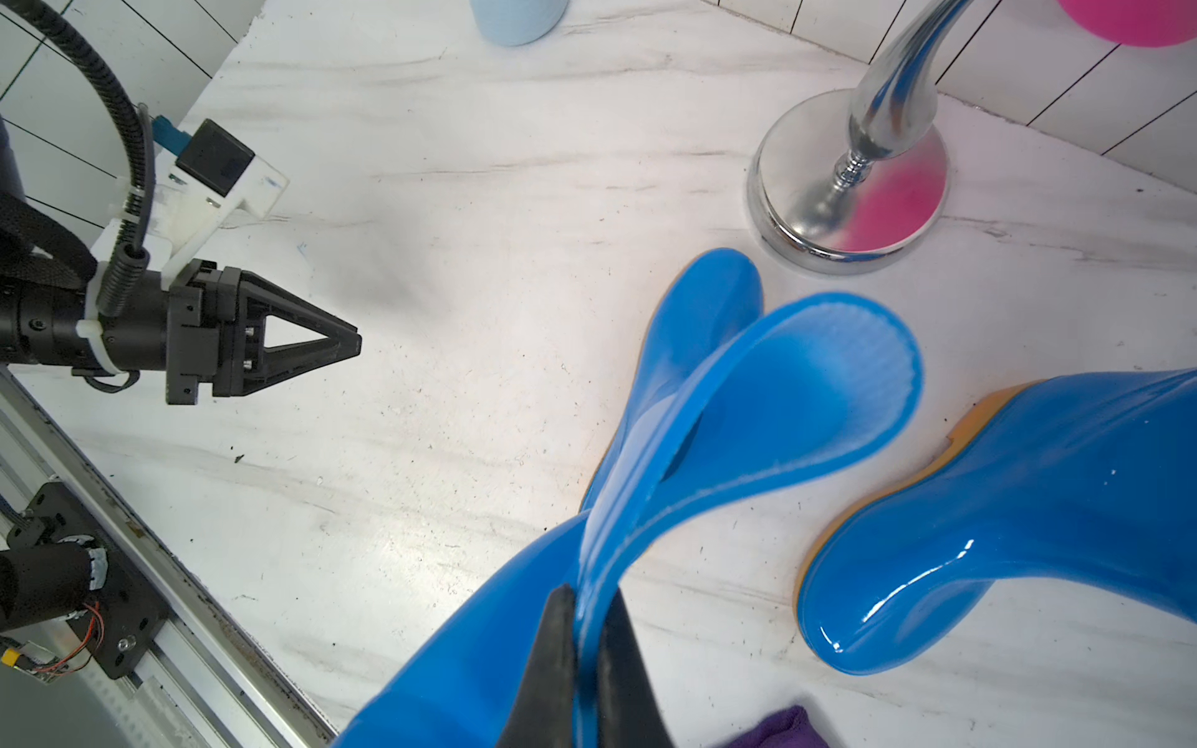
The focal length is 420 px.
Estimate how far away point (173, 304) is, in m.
0.23
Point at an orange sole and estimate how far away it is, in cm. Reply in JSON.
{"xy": [995, 401], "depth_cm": 30.9}
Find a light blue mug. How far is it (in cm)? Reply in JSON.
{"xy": [517, 29], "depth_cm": 42.9}
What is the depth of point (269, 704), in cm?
35.0
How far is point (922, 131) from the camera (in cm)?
27.1
